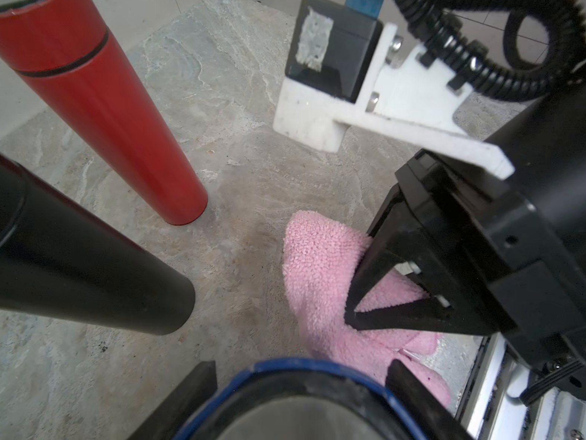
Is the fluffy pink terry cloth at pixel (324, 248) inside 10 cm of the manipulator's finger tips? Yes
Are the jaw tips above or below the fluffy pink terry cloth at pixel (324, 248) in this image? Below
